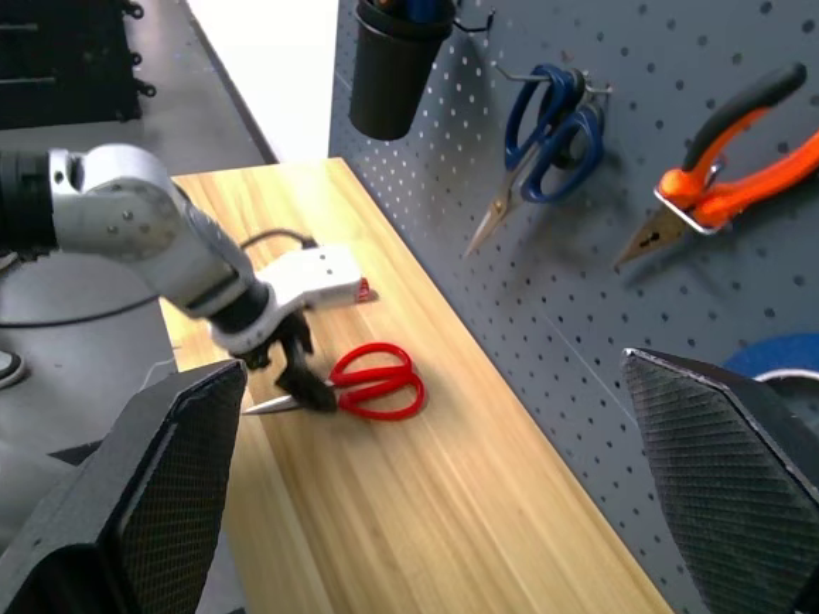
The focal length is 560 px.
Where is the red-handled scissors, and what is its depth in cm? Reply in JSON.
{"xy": [385, 381], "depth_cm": 53.6}
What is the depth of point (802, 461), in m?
0.065
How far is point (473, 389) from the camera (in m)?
0.548
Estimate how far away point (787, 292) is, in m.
0.283
